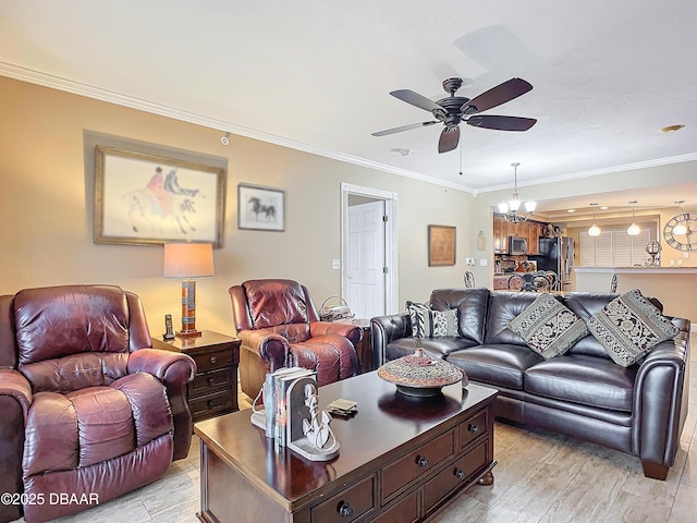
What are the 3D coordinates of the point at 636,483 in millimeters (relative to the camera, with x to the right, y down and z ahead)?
(1543, 1187, 2092)

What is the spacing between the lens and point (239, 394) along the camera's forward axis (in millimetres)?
3586

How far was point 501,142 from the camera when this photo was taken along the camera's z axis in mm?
4242

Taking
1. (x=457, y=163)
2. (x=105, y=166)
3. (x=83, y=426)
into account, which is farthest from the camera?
(x=457, y=163)

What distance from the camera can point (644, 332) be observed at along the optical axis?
2551 millimetres

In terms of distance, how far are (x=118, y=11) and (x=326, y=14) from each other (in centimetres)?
110

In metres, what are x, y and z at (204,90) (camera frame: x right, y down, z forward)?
(-1.11, -1.32, 3.02)

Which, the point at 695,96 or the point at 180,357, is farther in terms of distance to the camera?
the point at 695,96

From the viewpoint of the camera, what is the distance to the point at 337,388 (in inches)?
86.5

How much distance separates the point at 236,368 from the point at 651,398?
2656 millimetres

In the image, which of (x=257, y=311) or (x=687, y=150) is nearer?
(x=257, y=311)

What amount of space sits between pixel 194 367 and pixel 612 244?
10702mm

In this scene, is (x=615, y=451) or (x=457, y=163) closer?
(x=615, y=451)

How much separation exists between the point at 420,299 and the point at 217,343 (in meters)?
3.73

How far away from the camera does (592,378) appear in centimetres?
236

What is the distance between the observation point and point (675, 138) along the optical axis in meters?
4.11

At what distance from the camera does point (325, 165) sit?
463 cm

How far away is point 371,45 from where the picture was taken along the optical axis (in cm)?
238

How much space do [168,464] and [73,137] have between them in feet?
8.00

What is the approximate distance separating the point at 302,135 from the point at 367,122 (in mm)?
755

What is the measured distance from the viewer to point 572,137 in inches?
161

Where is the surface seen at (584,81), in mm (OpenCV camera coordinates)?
(1714, -1311, 2840)

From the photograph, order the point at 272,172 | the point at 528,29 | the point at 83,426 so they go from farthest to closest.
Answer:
the point at 272,172
the point at 528,29
the point at 83,426
